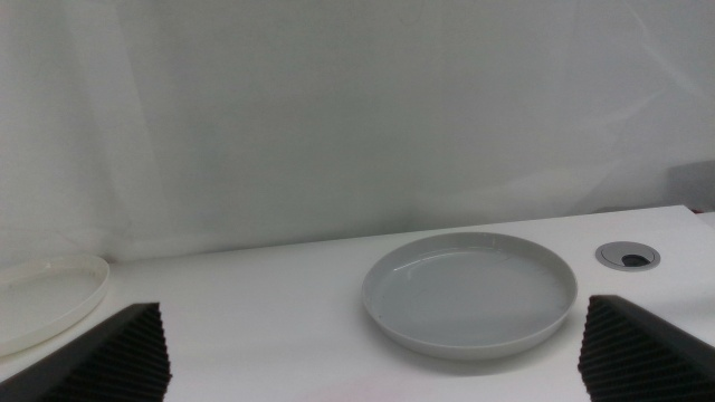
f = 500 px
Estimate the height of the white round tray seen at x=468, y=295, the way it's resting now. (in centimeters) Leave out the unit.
2.2
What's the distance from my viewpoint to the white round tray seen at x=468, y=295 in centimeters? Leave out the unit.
46.0
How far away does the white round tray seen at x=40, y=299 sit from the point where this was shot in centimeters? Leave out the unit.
58.3
